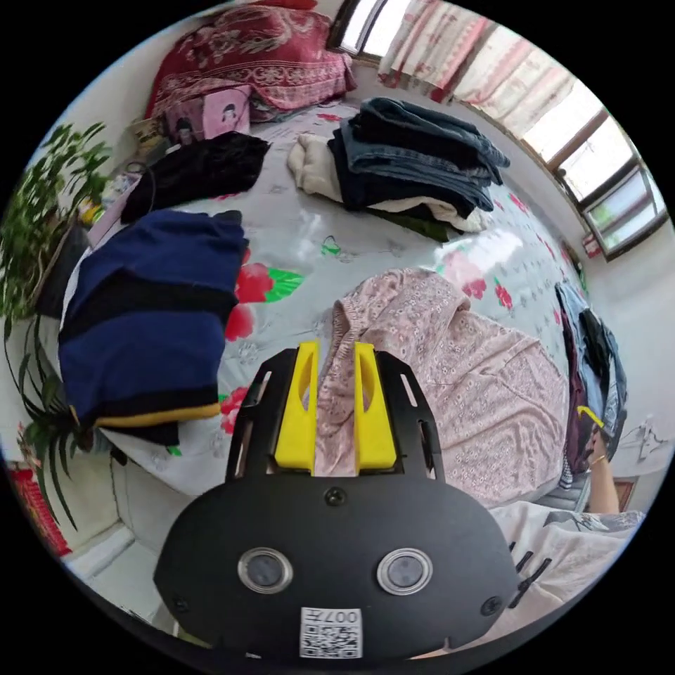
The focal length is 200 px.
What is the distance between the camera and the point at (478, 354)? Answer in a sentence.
The range from the camera to the point at (478, 354) is 0.325 metres.
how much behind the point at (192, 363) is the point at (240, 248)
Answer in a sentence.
The extra depth of the point at (240, 248) over the point at (192, 363) is 0.102 metres.
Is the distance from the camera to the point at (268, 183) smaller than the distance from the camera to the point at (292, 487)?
no
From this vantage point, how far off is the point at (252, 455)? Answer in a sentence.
The depth of the point at (252, 455) is 0.060 metres.
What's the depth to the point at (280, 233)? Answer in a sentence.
The z-distance from the camera to the point at (280, 233) is 0.320 metres.
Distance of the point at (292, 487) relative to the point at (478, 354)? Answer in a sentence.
In the real scene, the point at (478, 354) and the point at (292, 487) are separated by 0.393 metres, point to point.
